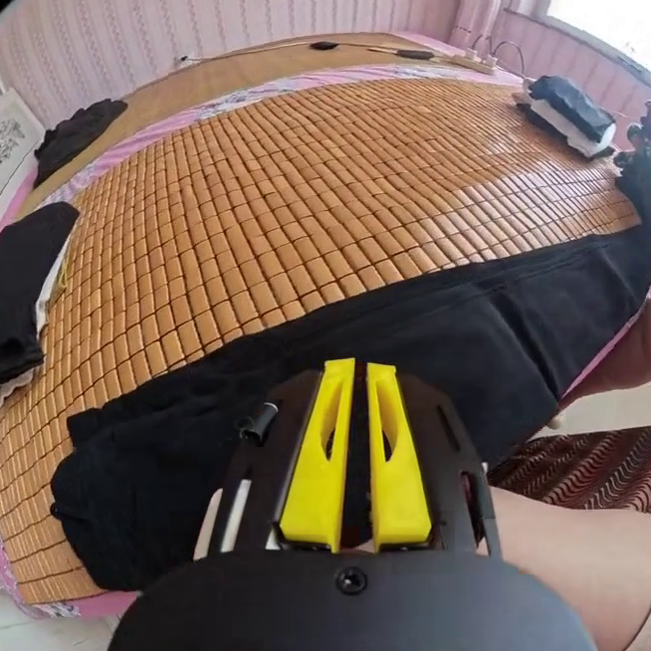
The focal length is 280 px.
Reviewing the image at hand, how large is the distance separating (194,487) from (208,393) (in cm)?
9.3

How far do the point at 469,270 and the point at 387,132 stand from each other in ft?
1.341

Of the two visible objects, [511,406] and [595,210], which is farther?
[595,210]

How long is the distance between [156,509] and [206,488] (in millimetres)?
66

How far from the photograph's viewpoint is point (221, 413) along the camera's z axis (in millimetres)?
256

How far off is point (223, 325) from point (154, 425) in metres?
0.140

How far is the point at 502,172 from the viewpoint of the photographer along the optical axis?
464mm

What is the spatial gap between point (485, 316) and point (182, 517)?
1.285 ft

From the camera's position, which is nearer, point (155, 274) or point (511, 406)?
point (511, 406)

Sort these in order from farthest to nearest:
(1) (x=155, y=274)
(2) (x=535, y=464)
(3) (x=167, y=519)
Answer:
1. (2) (x=535, y=464)
2. (1) (x=155, y=274)
3. (3) (x=167, y=519)

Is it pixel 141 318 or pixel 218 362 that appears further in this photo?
pixel 141 318

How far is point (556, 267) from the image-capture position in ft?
1.097

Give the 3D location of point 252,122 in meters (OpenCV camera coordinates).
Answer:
(-0.192, -0.500, 0.592)

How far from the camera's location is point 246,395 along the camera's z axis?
261mm

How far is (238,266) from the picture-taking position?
0.377 metres

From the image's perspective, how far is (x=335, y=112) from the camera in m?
0.582

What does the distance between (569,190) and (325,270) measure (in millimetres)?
613

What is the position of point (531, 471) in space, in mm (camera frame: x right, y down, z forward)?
(504, 351, 506)

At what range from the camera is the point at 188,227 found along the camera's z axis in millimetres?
424

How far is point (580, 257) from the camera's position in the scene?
1.123ft

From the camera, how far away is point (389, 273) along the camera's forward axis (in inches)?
13.94

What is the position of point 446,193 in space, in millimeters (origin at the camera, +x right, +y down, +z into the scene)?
(201, -235, 432)

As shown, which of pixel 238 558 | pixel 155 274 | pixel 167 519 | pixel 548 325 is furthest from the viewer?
pixel 155 274
